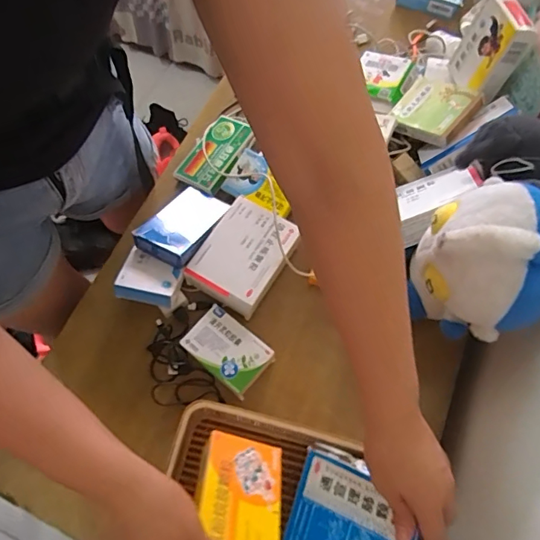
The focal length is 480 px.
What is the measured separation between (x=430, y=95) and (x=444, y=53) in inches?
4.78

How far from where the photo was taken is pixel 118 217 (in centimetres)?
85.1

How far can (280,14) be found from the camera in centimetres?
24.8

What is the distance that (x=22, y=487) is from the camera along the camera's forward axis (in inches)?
21.33

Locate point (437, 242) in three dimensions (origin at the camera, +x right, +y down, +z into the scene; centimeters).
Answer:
(16.7, -2.8, 49.3)

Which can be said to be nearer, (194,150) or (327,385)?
(327,385)

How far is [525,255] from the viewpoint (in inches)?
17.57

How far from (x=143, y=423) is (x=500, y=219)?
1.463 ft

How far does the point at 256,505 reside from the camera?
437 mm

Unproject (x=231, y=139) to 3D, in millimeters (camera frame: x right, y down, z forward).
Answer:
(-59, -199, 720)

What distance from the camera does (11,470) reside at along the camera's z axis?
54.7 centimetres

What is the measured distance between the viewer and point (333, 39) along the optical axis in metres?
0.27

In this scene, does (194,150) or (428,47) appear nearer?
(194,150)

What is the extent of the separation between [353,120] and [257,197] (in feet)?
1.24

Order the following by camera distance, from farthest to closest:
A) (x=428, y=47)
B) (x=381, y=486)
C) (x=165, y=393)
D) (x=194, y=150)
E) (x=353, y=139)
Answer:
(x=428, y=47), (x=194, y=150), (x=165, y=393), (x=381, y=486), (x=353, y=139)

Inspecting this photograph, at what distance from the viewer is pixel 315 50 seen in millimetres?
270

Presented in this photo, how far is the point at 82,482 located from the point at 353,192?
0.28 meters

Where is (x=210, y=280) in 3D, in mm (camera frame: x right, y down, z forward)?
(-77, 13, 614)

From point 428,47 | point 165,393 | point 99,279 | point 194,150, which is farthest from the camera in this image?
point 428,47

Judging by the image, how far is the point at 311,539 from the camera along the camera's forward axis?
1.548 feet

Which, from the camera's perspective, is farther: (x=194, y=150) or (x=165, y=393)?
(x=194, y=150)

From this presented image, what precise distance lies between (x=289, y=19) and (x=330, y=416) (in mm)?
468

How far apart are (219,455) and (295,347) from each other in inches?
8.08
